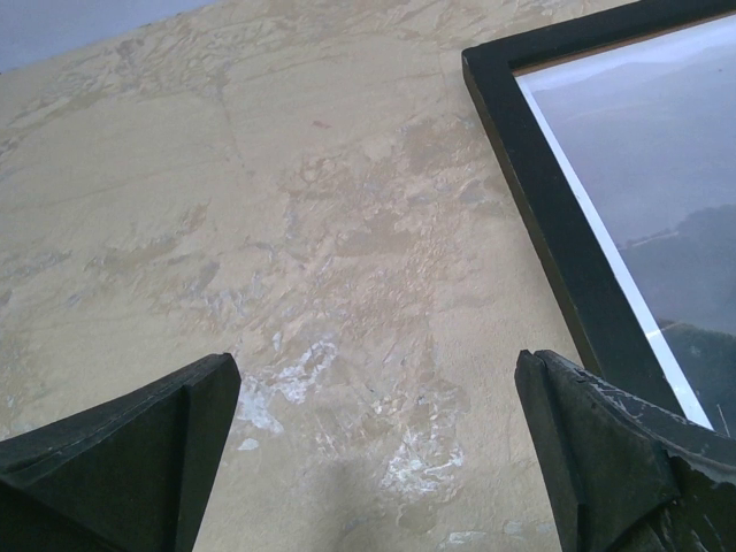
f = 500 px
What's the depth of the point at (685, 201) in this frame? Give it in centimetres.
20.6 cm
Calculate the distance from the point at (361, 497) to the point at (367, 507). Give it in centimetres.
0.4 cm
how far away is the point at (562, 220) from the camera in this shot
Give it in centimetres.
20.2 cm
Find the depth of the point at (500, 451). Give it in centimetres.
17.7 cm
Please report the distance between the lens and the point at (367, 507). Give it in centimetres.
17.8 cm
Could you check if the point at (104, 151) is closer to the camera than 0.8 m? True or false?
true
